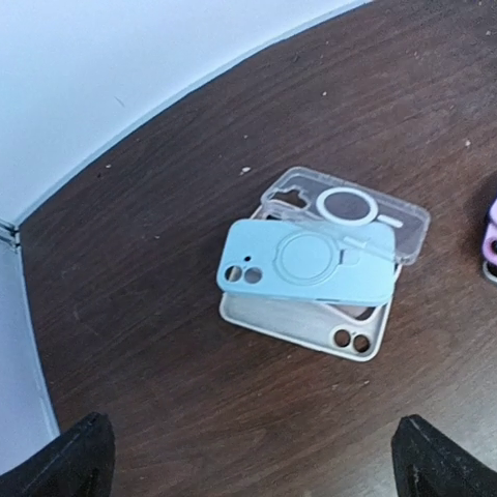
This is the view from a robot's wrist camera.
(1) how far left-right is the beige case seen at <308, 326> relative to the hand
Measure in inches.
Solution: I need to move sideways to line up with the beige case seen at <308, 326>, and the move is 2 in to the right.
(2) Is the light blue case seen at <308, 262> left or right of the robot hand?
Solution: To grasp the light blue case seen at <308, 262>, the jaws have to slide right.
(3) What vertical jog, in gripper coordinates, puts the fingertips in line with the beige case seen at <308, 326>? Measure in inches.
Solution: The gripper's vertical error to the beige case seen at <308, 326>, expressed in its own frame, is 4 in down.
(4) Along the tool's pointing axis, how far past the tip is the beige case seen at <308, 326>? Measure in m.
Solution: Along where the gripper points, the separation between its tips and the beige case seen at <308, 326> is 0.19 m.
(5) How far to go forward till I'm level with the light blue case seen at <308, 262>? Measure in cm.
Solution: To be level with the light blue case seen at <308, 262>, the gripper must still advance 20 cm.
